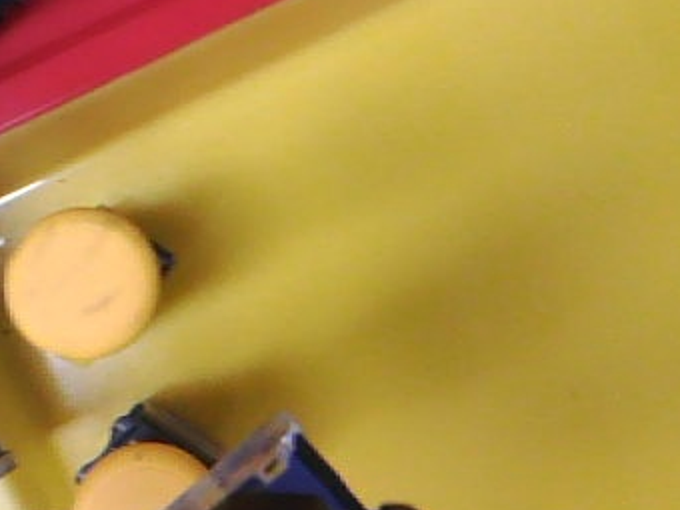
The real-world width of the yellow cap at (83, 275) is close to 4 centimeters.
The real-world distance between the yellow cap at (83, 275) and the yellow tray at (505, 203) is approximately 15 centimeters.
The yellow cap at (83, 275) lies at roughly 24 centimeters from the camera.
